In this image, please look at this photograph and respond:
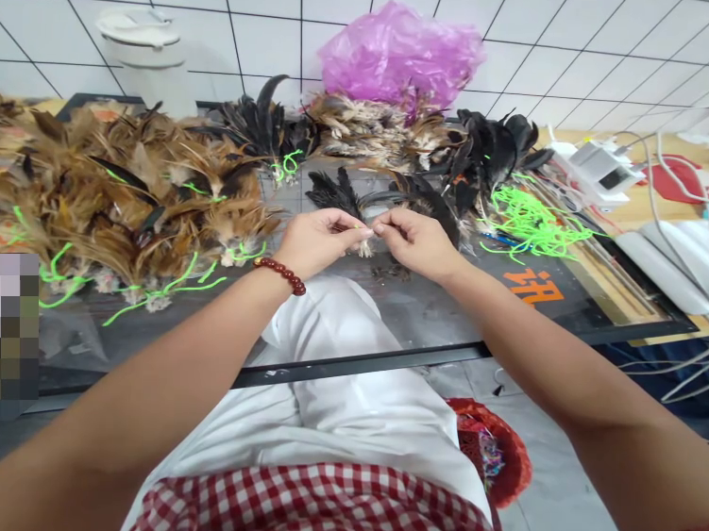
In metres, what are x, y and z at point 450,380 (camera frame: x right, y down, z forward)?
(0.327, 0.520, 1.088)

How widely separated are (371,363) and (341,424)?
148 mm

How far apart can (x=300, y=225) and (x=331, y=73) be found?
34.6cm

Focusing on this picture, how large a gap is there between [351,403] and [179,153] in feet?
1.46

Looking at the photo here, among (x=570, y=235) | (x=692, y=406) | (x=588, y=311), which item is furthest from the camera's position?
(x=692, y=406)

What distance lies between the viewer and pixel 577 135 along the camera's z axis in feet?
2.28

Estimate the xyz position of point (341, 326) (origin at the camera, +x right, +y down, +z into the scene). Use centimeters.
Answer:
(-1.9, 11.1, 43.3)

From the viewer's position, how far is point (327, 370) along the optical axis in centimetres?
27.9

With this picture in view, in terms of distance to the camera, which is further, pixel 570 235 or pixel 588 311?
pixel 588 311

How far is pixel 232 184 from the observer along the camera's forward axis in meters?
0.35

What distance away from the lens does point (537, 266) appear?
39.9 centimetres

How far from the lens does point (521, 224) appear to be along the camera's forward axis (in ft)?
1.38

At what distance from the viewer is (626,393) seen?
0.25 m

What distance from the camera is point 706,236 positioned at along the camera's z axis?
40.4cm

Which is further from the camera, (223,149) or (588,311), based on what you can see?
(588,311)

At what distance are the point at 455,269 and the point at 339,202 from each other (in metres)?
0.18

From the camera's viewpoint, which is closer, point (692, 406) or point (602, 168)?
point (602, 168)

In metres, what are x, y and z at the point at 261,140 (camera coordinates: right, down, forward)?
(-0.133, -0.237, 0.403)

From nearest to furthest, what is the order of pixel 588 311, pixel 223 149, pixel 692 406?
pixel 223 149 → pixel 588 311 → pixel 692 406

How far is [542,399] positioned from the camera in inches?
10.79

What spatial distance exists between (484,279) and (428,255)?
0.204ft

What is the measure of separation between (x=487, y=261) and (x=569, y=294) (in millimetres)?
176

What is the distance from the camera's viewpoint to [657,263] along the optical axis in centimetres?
39.8
